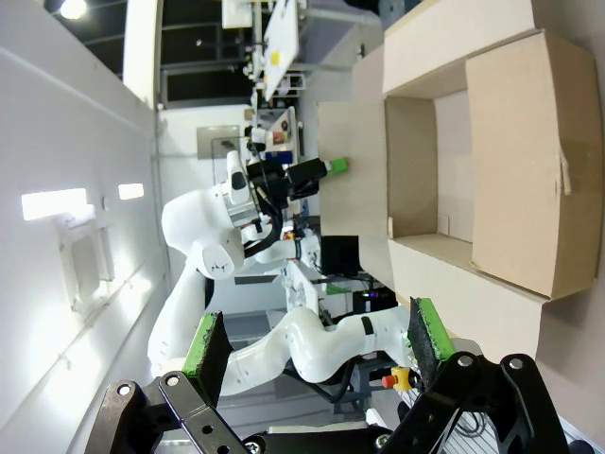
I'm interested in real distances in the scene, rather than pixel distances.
### Distance from the spot at pixel column 233, row 261 to the spot at pixel column 143, row 132? Reply in plain English.
approx 500 centimeters

### what depth is the spot at pixel column 342, row 203 at
Reply in plain English.
It's 61 centimeters away.

### Checking: how far is the spot at pixel column 241, row 15 from my camera right now? Reply in plain English.
Maybe 343 centimeters.

### Guess how far the spot at pixel column 65, row 277 is from the lens. Reply in plain English.
It's 227 centimeters away.

